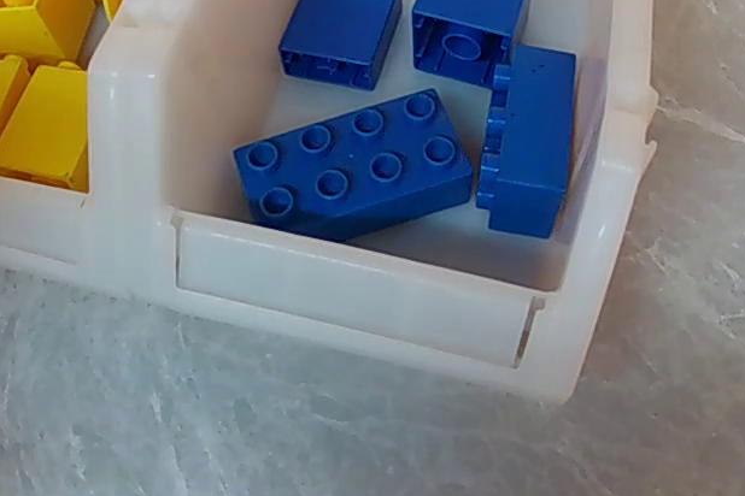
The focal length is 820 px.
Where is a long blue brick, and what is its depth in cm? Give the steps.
Pixel: (355, 163)
Opposite edges: (248, 207), (461, 142)
Size in pixels = √((461 − 248)² + (207 − 142)²) = 223 px
True size ≈ 6.3 cm
Distance from the camera = focal length × true size / size in pixels = 820 × 6.3 / 223 = 23.2 cm
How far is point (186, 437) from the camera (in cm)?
23.3
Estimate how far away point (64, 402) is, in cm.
24.1
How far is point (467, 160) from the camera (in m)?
0.23
